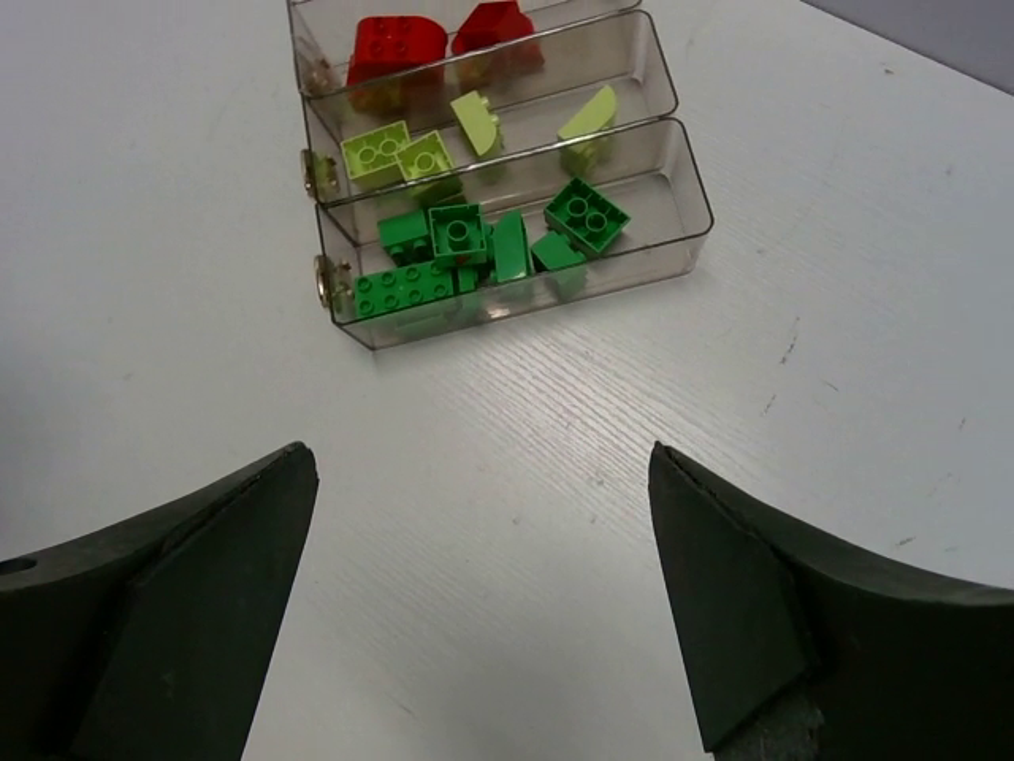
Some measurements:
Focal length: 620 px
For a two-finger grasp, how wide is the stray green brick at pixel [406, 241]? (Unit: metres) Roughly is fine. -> Approx. 0.03 m.
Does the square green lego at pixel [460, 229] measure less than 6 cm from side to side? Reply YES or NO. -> YES.
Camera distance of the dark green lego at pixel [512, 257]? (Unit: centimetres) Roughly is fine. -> Approx. 39 cm.
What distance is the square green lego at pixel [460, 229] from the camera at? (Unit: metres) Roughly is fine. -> Approx. 0.38 m.
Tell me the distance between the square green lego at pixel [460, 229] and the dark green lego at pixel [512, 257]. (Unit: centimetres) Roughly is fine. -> Approx. 4 cm.
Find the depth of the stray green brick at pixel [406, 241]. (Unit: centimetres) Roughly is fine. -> Approx. 40 cm.
